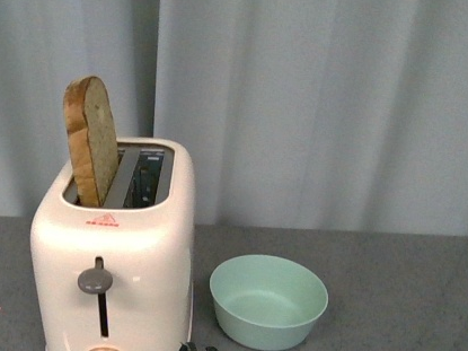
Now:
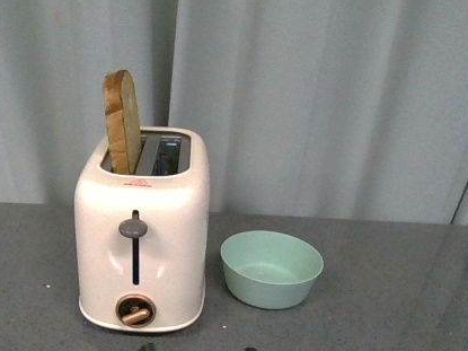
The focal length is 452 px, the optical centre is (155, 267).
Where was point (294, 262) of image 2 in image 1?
[295, 291]
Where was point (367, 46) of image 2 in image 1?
[380, 39]
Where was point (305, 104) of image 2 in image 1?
[308, 105]
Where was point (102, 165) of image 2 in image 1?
[65, 194]
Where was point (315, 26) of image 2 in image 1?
[320, 16]
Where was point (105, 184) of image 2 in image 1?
[64, 224]
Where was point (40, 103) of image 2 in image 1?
[10, 106]
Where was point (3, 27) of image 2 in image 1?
out of view
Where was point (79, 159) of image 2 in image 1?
[56, 168]
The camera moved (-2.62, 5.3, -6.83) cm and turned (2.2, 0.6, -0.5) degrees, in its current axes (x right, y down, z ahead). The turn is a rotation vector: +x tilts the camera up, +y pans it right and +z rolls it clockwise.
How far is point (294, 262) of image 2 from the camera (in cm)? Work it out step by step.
In image 1: (295, 291)
Lens distortion: small
Corrected for the turn = (295, 291) rotated by (-2.2, -0.6, 0.5) degrees = (290, 310)
Parallax in y = 310 - 262 = 48 px
Pixels from centre = 310 - 267 = 43 px
Depth = (focal length × move down - pixels from centre × move ahead) / parallax = (452 × 5.3 - 43 × (-6.83)) / 48 = (2395.6 - (-293.69)) / 48 = 2689.29 / 48 = 56.0 cm
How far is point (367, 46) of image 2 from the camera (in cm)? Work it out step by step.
In image 1: (380, 39)
Lens distortion: small
Corrected for the turn = (380, 39) rotated by (-2.2, -0.6, 0.5) degrees = (372, 63)
Parallax in y = 63 - 46 = 17 px
Pixels from centre = 63 - 267 = -204 px
Depth = (focal length × move down - pixels from centre × move ahead) / parallax = (452 × 5.3 - (-204) × (-6.83)) / 17 = (2395.6 - 1393.32) / 17 = 1002.28 / 17 = 59.0 cm
